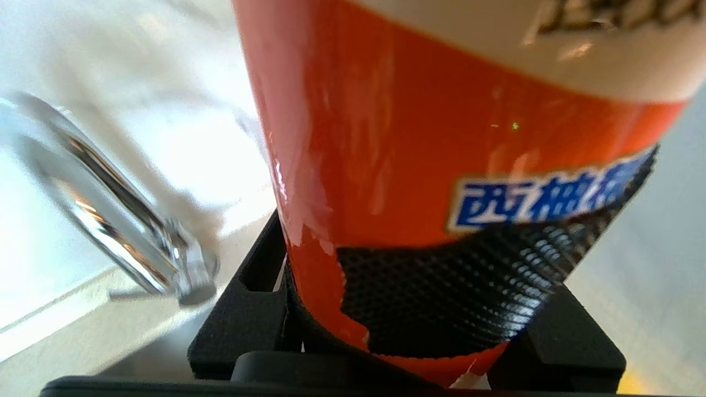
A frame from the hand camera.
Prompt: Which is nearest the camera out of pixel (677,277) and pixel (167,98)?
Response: pixel (677,277)

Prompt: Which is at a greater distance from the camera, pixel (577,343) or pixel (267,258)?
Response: pixel (267,258)

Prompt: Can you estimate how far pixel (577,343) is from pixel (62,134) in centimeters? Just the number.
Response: 31.4

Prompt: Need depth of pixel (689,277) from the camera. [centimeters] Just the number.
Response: 28.1

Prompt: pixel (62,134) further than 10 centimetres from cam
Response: Yes

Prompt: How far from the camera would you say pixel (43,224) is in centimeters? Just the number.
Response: 40.6

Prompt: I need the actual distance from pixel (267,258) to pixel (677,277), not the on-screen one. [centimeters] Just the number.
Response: 34.5

